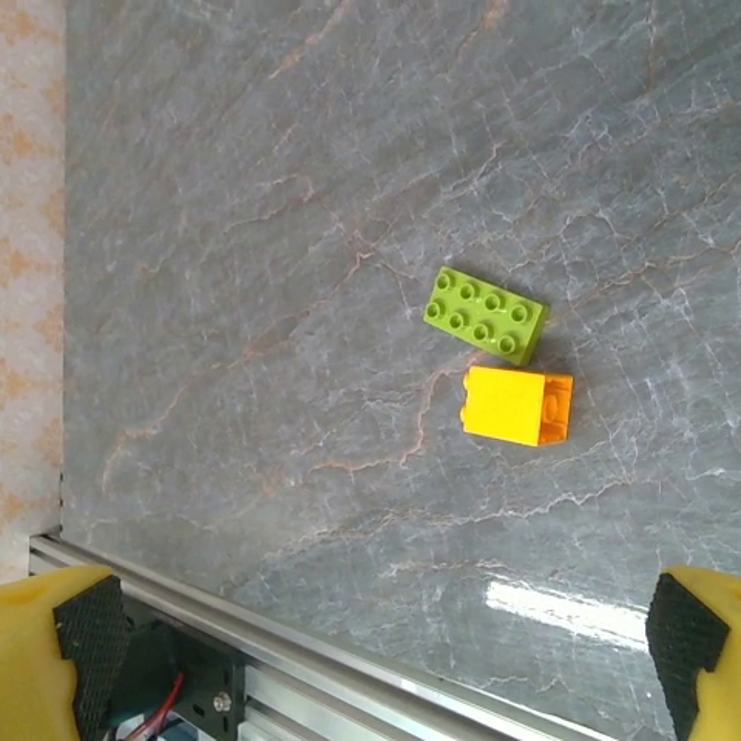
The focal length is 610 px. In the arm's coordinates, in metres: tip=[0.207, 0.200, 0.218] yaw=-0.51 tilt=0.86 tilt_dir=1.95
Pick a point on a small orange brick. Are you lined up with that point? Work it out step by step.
Small orange brick: at (516, 408)
Going straight down, the gripper lands at: (719, 468)
Offset right in the image ≈ -0.074 m
Offset up in the image ≈ 0.024 m
Image right, in the arm's axes = (cos(yaw), sin(yaw)) = (cos(-0.51), sin(-0.51)) = (0.873, -0.488)
Image up, in the arm's axes = (-sin(yaw), cos(yaw)) = (0.488, 0.873)
Move = offset right × image right + offset up × image up = -0.074 × (0.873, -0.488) + 0.024 × (0.488, 0.873) = (-0.053, 0.057) m
Goal = tip + move = (0.207, 0.200) + (-0.053, 0.057) = (0.154, 0.257) m
Distance to move = √((-0.053)² + 0.057²) = 0.078 m
Lined up (within 0.02 m)? 0.078 ≥ 0.02, so no
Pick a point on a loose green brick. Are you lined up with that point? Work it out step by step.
Loose green brick: at (487, 311)
Going straight down, the gripper lands at: (719, 468)
Offset right in the image ≈ -0.100 m
Offset up in the image ≈ 0.071 m
Image right, in the arm's axes = (cos(yaw), sin(yaw)) = (cos(-0.51), sin(-0.51)) = (0.873, -0.488)
Image up, in the arm's axes = (-sin(yaw), cos(yaw)) = (0.488, 0.873)
Move = offset right × image right + offset up × image up = -0.100 × (0.873, -0.488) + 0.071 × (0.488, 0.873) = (-0.053, 0.111) m
Goal = tip + move = (0.207, 0.200) + (-0.053, 0.111) = (0.154, 0.311) m
Distance to move = √((-0.053)² + 0.111²) = 0.123 m
Lined up (within 0.02 m)? 0.123 ≥ 0.02, so no
